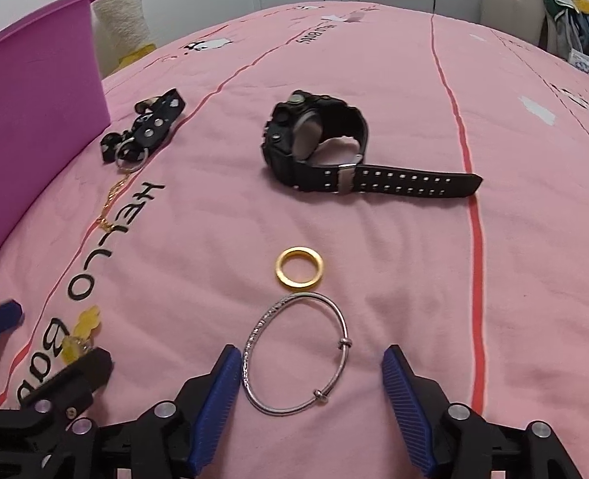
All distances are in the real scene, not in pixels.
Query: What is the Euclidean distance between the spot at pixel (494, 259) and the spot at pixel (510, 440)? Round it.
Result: 0.10 meters
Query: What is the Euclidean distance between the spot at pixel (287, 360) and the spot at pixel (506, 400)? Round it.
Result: 0.09 meters
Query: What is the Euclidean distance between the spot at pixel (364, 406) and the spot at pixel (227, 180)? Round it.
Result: 0.15 meters
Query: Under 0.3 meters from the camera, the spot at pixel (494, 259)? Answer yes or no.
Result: yes
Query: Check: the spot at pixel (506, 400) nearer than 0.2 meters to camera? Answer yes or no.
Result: yes
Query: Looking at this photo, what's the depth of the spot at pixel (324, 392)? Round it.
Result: 0.10 meters
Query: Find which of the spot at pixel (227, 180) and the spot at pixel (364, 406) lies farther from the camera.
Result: the spot at pixel (227, 180)
